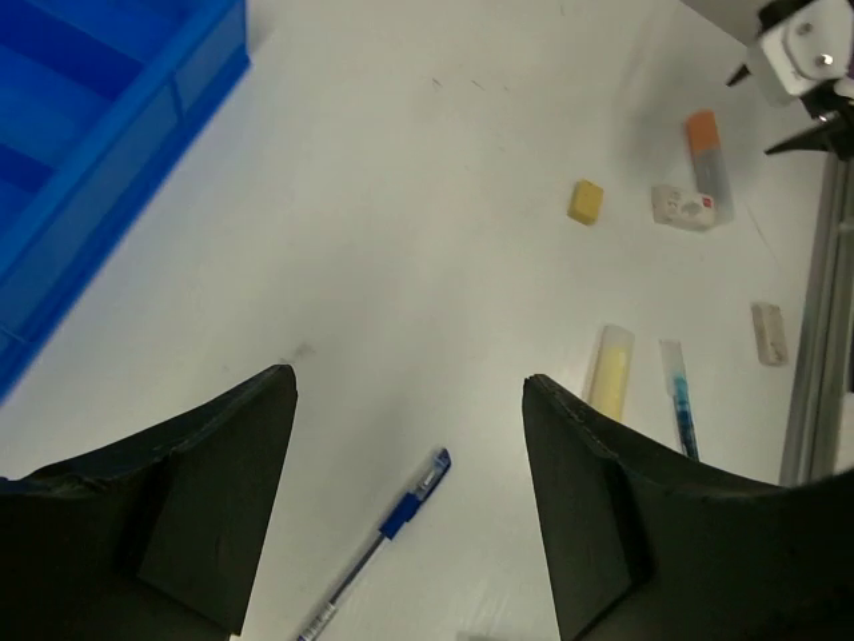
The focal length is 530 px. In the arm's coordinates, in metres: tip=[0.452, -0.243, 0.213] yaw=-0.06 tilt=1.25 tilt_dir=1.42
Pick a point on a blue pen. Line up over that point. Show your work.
Blue pen: pixel (416, 497)
Where the gripper would land: (332, 456)
Error right in the picture ≈ 0.055 m
Error up in the picture ≈ -0.024 m
Picture right, in the arm's axes = (cos(yaw), sin(yaw)) = (cos(-0.06), sin(-0.06)) = (0.998, -0.060)
Picture up, in the arm's axes = (-sin(yaw), cos(yaw)) = (0.060, 0.998)
Move = error right * picture right + error up * picture up = 0.055 * (0.998, -0.060) + (-0.024) * (0.060, 0.998) = (0.053, -0.027) m
New position = tip + move = (0.452, -0.243) + (0.053, -0.027) = (0.505, -0.270) m
Distance to move = sqrt(0.053^2 + (-0.027)^2) = 0.059 m
Lined up before moving (within 0.02 m)? 0.059 >= 0.02, so no
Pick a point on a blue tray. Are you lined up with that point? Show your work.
Blue tray: pixel (111, 83)
Where the gripper would land: (332, 456)
Error right in the picture ≈ -0.159 m
Error up in the picture ≈ 0.218 m
Picture right, in the arm's axes = (cos(yaw), sin(yaw)) = (cos(-0.06), sin(-0.06)) = (0.998, -0.060)
Picture up, in the arm's axes = (-sin(yaw), cos(yaw)) = (0.060, 0.998)
Move = error right * picture right + error up * picture up = -0.159 * (0.998, -0.060) + 0.218 * (0.060, 0.998) = (-0.146, 0.227) m
New position = tip + move = (0.452, -0.243) + (-0.146, 0.227) = (0.306, -0.016) m
Distance to move = sqrt((-0.146)^2 + 0.227^2) = 0.270 m
Lined up (within 0.02 m)? 0.270 >= 0.02, so no
